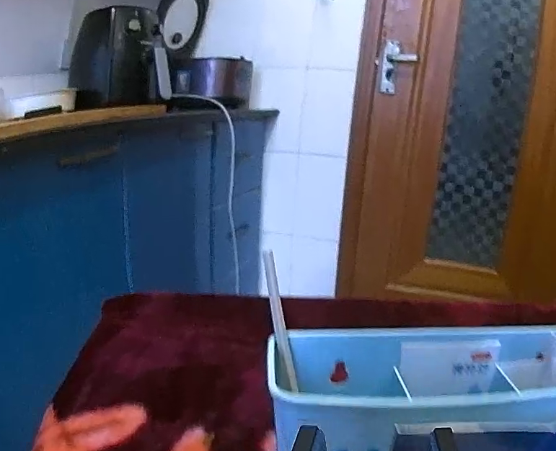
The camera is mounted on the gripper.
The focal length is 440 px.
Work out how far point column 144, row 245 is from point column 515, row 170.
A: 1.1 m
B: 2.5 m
A
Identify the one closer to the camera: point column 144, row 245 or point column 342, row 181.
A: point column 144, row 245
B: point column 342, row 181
A
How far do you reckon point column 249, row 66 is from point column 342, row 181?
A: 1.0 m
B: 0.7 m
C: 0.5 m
C
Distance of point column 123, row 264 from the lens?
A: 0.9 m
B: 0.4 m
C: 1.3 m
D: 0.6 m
A
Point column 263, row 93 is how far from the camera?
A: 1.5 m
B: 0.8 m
A
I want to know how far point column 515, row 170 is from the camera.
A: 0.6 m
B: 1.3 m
B
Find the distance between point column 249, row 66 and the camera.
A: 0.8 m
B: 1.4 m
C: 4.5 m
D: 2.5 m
B
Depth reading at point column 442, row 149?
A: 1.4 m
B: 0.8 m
A
